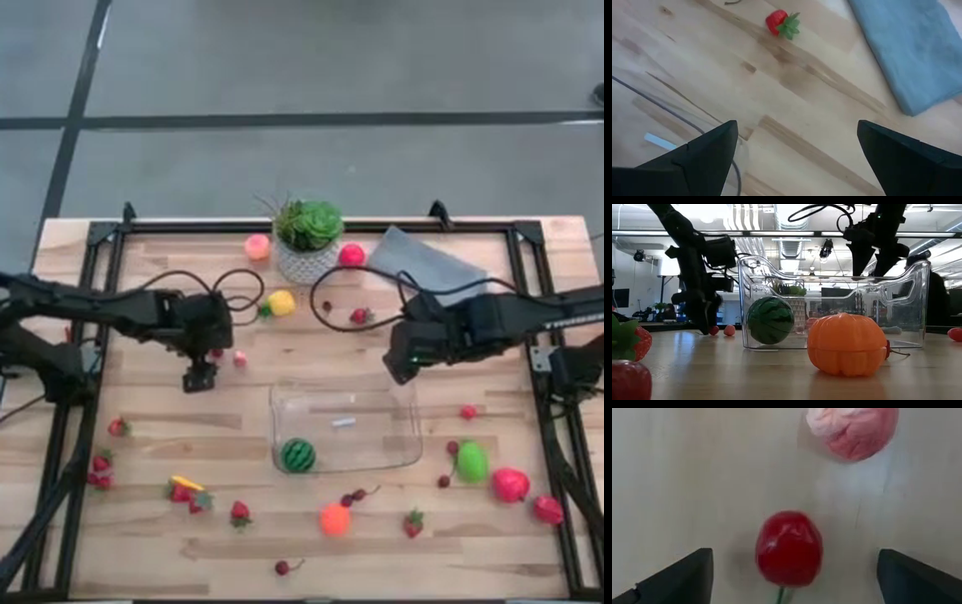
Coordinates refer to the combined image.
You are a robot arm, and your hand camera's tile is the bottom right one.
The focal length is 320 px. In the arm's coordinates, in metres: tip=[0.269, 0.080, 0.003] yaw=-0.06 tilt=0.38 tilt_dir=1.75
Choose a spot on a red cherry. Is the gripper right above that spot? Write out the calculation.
Red cherry: pixel (789, 548)
Where the gripper would land: (797, 562)
Offset right in the image ≈ -0.002 m
Offset up in the image ≈ 0.006 m
Image right, in the arm's axes = (cos(yaw), sin(yaw)) = (cos(-0.06), sin(-0.06)) = (0.998, -0.060)
Image up, in the arm's axes = (-sin(yaw), cos(yaw)) = (0.060, 0.998)
Move = offset right × image right + offset up × image up = -0.002 × (0.998, -0.060) + 0.006 × (0.060, 0.998) = (-0.002, 0.006) m
New position = tip + move = (0.269, 0.080) + (-0.002, 0.006) = (0.267, 0.086) m
Length of the move = √((-0.002)² + 0.006²) = 0.006 m
Lined up (within 0.02 m)? 0.006 < 0.02, so yes
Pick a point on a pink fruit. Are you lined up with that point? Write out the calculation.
Pink fruit: pixel (855, 412)
Where the gripper would land: (797, 562)
Offset right in the image ≈ 0.016 m
Offset up in the image ≈ 0.045 m
Image right, in the arm's axes = (cos(yaw), sin(yaw)) = (cos(-0.06), sin(-0.06)) = (0.998, -0.060)
Image up, in the arm's axes = (-sin(yaw), cos(yaw)) = (0.060, 0.998)
Move = offset right × image right + offset up × image up = 0.016 × (0.998, -0.060) + 0.045 × (0.060, 0.998) = (0.019, 0.044) m
New position = tip + move = (0.269, 0.080) + (0.019, 0.044) = (0.288, 0.124) m
Length of the move = √(0.019² + 0.044²) = 0.048 m
Lined up (within 0.02 m)? 0.048 ≥ 0.02, so no
